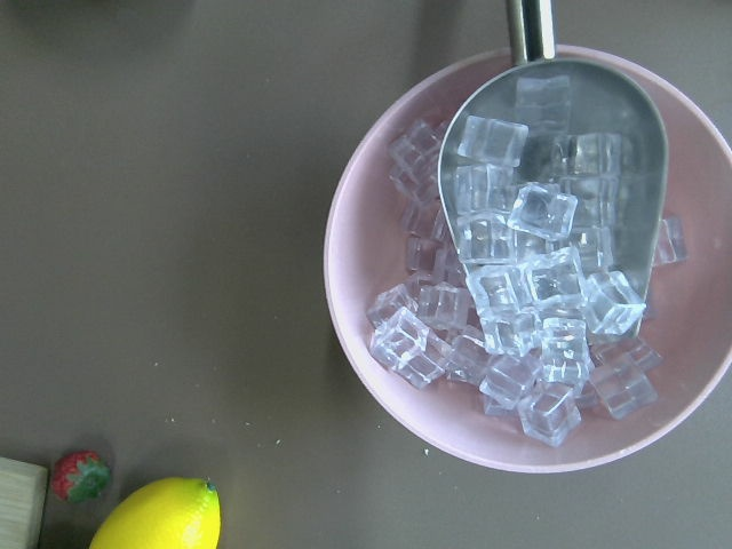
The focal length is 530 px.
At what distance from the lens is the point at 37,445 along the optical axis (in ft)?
1.20

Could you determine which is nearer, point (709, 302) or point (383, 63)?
point (709, 302)

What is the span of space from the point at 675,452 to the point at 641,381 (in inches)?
4.64

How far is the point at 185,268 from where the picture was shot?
357 mm

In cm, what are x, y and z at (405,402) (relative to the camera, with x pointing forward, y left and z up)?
(26.8, -1.9, -6.6)

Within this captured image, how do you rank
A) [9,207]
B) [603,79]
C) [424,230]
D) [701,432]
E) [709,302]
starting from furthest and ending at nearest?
[9,207]
[701,432]
[424,230]
[709,302]
[603,79]

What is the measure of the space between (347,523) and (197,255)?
206 mm

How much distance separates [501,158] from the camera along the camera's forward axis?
0.25 metres

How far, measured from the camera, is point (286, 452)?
0.36 metres

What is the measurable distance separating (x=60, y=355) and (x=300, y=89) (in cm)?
24.5

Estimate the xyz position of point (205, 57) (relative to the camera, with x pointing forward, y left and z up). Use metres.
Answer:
(0.351, 0.108, 0.143)

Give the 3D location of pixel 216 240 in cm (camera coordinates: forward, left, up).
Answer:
(35.5, 10.1, 2.1)

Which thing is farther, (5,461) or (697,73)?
(5,461)

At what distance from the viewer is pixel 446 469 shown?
350 millimetres

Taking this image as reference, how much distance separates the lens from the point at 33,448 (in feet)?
1.20

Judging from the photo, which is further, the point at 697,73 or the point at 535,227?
the point at 697,73

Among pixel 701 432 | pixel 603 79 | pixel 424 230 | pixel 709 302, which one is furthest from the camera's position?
pixel 701 432

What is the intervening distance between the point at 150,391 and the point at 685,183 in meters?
0.35

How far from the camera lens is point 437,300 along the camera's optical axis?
0.29m

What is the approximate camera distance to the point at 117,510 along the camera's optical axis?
0.32 metres

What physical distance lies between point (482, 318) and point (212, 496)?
20.5 cm

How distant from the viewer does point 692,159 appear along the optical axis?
0.854 ft

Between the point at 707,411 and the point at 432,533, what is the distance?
195mm
